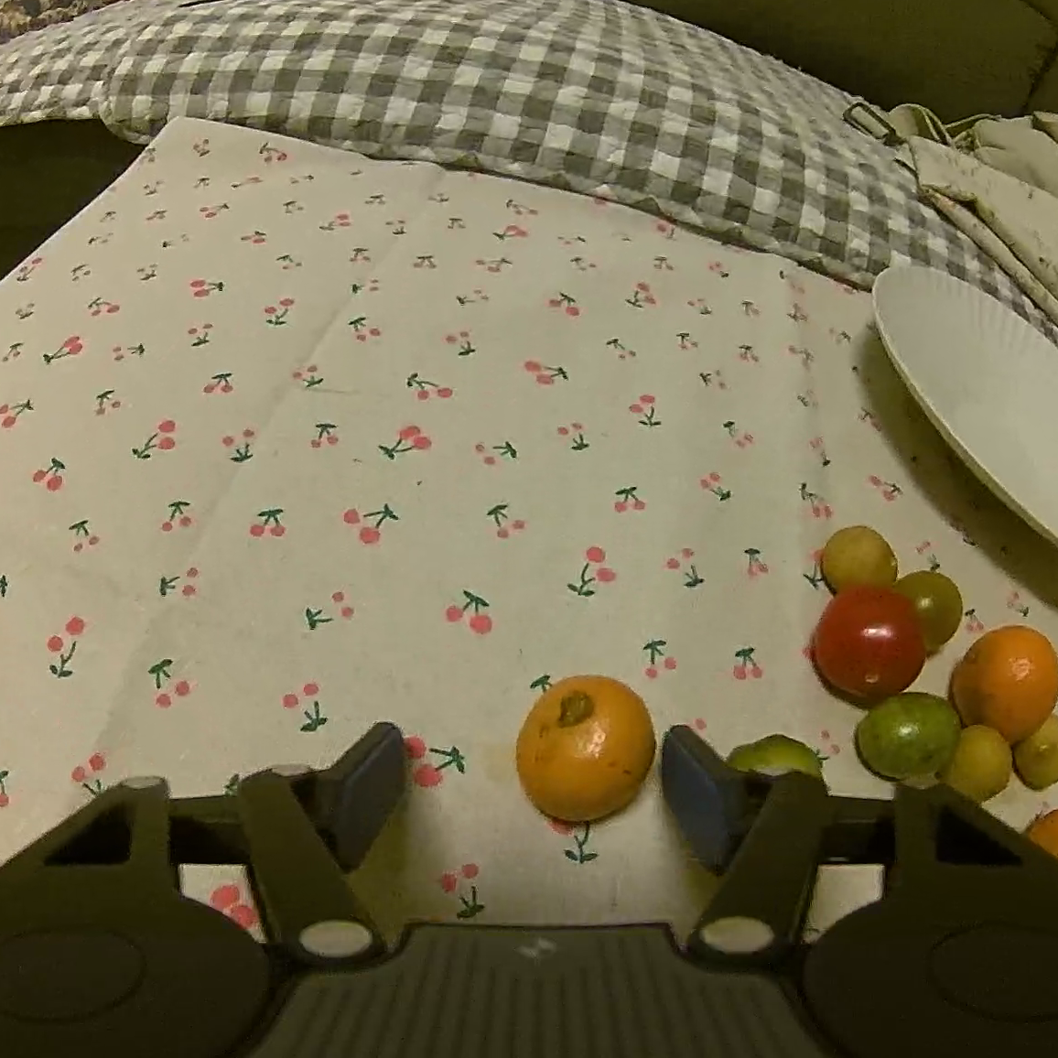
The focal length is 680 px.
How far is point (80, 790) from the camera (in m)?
0.142
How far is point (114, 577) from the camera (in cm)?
17.5
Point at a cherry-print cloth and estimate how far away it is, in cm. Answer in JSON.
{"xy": [324, 475], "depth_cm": 21.1}
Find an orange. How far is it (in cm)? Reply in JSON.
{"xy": [586, 747], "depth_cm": 15.2}
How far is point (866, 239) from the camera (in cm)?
33.8
